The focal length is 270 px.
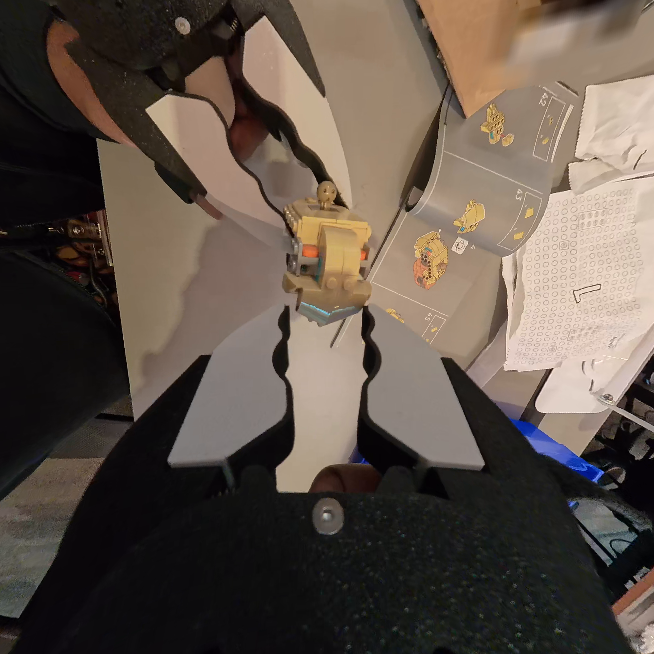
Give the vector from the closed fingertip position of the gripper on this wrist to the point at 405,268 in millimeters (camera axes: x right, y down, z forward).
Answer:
(89, -56, 165)

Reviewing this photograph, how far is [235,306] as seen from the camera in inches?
11.75

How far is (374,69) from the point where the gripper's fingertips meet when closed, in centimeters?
23.2

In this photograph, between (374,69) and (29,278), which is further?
(374,69)

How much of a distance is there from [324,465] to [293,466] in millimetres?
48

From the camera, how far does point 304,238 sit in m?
0.127

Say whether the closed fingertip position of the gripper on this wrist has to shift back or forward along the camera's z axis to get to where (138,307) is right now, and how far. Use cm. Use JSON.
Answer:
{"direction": "forward", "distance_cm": 13.8}

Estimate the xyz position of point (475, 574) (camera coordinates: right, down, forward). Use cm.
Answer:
(2.3, 3.9, 4.3)

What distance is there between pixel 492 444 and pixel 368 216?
25.8 centimetres

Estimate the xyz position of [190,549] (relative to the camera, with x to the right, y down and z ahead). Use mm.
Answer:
(-23, 37, 45)

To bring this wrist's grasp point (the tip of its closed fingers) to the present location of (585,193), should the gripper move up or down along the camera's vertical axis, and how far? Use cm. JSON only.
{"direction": "up", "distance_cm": 13.2}

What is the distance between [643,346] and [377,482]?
22.46 inches

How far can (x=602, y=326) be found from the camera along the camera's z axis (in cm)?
33.2

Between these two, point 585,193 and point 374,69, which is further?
point 585,193

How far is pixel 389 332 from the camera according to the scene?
0.106 meters

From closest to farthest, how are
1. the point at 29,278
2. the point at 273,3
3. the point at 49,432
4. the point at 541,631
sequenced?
the point at 541,631 < the point at 273,3 < the point at 29,278 < the point at 49,432

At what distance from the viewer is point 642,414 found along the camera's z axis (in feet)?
5.829

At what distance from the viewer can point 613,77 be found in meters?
0.265

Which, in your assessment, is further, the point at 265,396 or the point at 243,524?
the point at 265,396

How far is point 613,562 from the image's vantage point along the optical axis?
133.3 centimetres

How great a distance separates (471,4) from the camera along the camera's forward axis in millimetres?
223

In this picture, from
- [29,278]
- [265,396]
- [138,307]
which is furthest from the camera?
[138,307]

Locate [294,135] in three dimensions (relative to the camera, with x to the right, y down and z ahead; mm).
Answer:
(-17, -98, 141)

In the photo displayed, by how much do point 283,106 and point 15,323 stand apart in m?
0.233

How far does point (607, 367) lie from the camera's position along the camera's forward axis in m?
0.423

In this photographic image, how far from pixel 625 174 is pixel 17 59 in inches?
19.53

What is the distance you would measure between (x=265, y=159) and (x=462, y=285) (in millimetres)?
254
